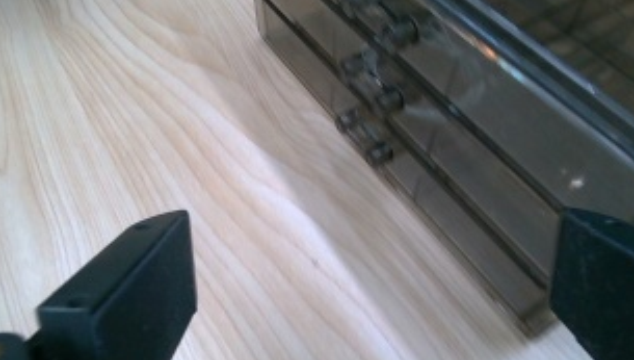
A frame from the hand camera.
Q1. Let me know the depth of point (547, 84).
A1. about 12.4 cm

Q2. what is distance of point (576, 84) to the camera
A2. about 12.0 cm

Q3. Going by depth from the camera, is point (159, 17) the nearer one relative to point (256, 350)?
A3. no

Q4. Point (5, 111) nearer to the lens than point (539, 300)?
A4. no

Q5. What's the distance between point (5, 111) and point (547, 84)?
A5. about 28.1 cm

